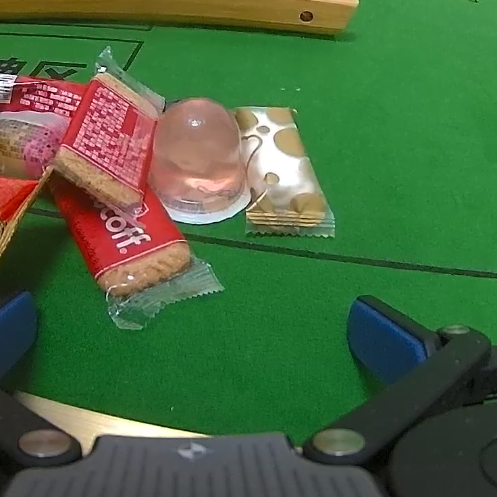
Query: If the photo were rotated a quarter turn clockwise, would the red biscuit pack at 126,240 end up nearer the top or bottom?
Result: top
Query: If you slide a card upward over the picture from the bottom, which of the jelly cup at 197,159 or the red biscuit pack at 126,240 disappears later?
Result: the jelly cup
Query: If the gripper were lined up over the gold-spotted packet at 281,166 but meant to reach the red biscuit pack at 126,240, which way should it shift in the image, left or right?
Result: left
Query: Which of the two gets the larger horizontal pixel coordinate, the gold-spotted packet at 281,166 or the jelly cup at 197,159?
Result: the gold-spotted packet
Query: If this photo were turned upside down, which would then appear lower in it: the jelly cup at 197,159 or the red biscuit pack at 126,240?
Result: the jelly cup
